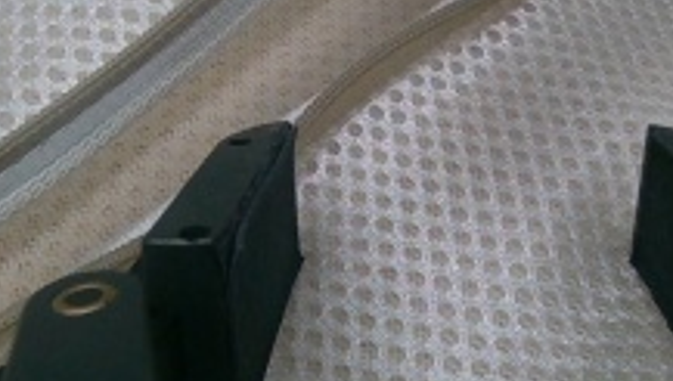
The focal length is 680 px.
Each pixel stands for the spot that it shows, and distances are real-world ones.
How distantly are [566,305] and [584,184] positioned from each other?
2.1 cm

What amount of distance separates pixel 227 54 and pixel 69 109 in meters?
0.027

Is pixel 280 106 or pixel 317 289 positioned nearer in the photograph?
pixel 317 289

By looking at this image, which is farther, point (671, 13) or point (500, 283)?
point (671, 13)

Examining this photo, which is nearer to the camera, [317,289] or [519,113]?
[317,289]

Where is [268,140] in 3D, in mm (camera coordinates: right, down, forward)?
(-9, -7, 89)

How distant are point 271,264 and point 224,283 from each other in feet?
0.042

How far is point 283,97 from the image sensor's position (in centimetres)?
12.1

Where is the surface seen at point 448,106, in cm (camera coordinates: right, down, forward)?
(2.0, -1.5, 11.6)

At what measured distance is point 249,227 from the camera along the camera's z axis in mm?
73

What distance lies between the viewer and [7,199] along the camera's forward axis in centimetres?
10.8

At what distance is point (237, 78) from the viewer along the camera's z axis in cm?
12.0

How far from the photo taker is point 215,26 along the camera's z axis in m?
0.114

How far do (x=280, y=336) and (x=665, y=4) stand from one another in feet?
0.326

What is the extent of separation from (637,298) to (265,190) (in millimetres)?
52

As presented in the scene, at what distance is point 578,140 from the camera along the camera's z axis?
0.370 ft

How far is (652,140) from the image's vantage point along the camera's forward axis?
0.283 feet

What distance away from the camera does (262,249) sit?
3.03 inches

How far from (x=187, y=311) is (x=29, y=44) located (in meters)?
0.066

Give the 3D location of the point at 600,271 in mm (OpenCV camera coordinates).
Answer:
(37, 11, 92)

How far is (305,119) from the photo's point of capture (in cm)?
11.6
